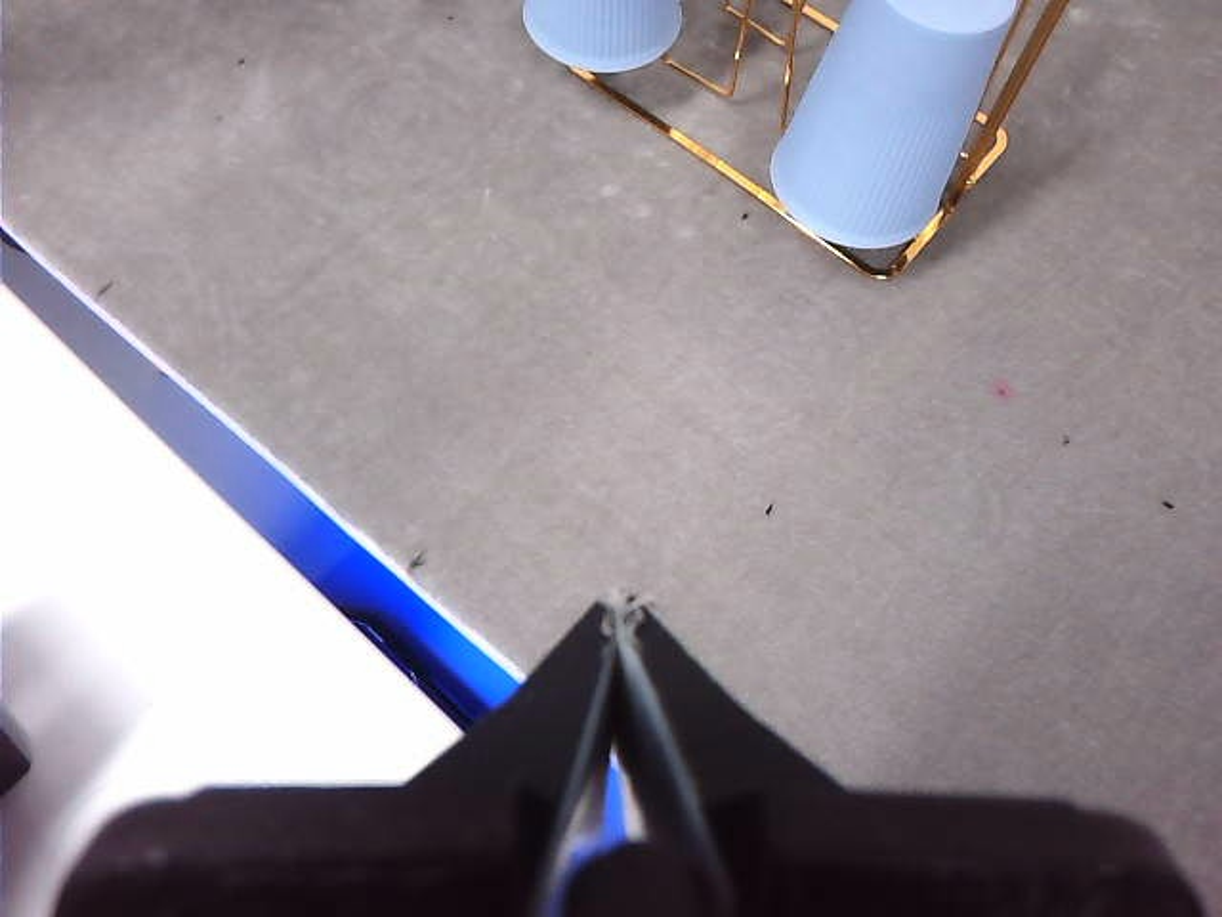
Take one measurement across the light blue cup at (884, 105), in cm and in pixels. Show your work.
Actual size ≈ 6.6 cm
Endpoints: (814, 78), (964, 136)
Apparent size = √((964 - 814)² + (136 - 78)²) = 161 px
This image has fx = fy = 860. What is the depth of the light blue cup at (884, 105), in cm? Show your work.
Depth = focal length × actual size / apparent size = 860 × 6.6 / 161 = 35.3 cm
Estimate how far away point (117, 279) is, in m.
0.43
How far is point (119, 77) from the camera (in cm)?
47.4
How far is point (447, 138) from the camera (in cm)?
46.7
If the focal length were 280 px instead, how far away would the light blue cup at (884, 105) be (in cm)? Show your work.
Depth = focal length × actual size / apparent size = 280 × 6.6 / 161 = 11.5 cm
